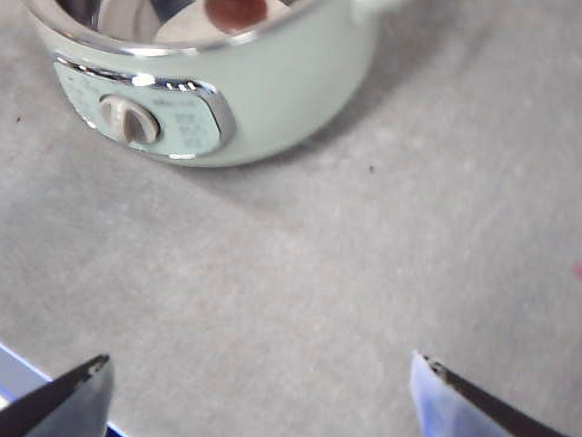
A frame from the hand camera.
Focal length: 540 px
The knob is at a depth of 33.7 centimetres.
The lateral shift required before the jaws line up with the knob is 8.8 centimetres left.
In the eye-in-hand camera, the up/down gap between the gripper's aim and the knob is 3.2 centimetres up.
